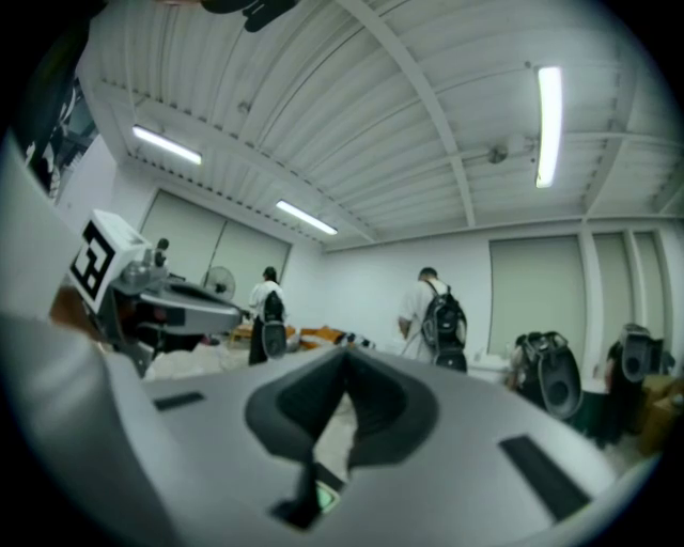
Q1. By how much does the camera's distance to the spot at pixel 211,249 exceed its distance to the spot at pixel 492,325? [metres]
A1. 1.20 meters

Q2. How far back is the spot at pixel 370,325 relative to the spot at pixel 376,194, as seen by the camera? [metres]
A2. 0.89 meters

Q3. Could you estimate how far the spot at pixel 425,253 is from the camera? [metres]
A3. 2.79 meters

